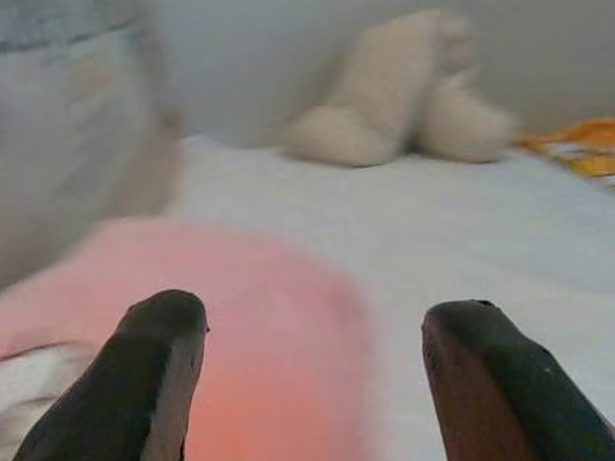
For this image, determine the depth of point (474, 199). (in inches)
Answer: 36.1 inches
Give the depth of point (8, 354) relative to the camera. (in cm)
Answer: 24.5 centimeters
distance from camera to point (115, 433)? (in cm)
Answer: 5.9 centimeters
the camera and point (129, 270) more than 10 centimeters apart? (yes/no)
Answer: yes
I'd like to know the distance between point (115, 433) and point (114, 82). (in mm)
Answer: 808 millimeters
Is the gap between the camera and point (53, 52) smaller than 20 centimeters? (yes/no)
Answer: no
